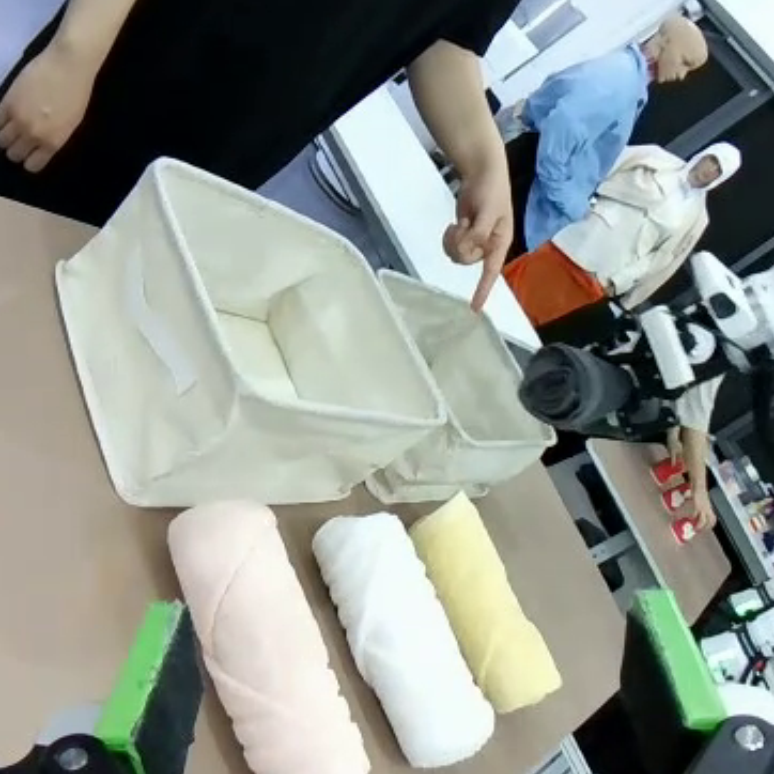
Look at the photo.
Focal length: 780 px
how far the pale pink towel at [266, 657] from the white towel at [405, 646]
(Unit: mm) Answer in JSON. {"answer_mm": 152}
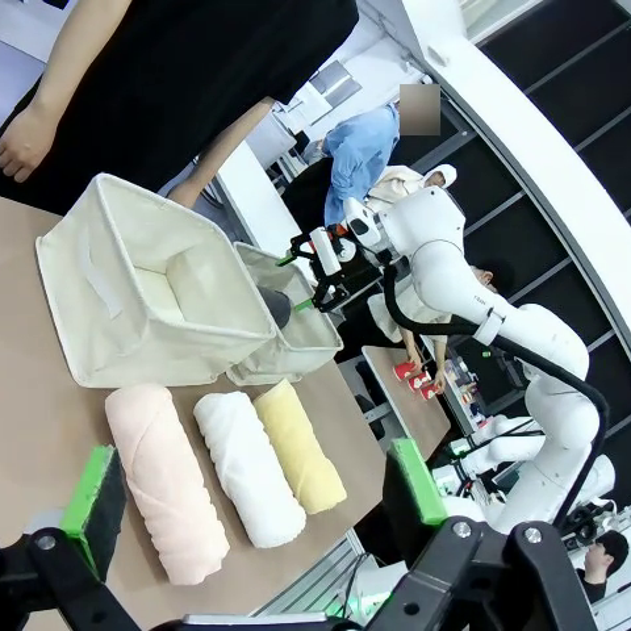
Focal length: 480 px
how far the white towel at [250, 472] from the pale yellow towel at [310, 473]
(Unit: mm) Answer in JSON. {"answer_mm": 160}
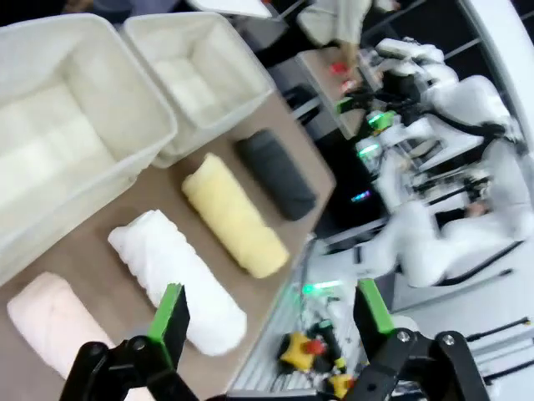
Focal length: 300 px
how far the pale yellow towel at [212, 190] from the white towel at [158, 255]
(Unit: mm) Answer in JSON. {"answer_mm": 145}
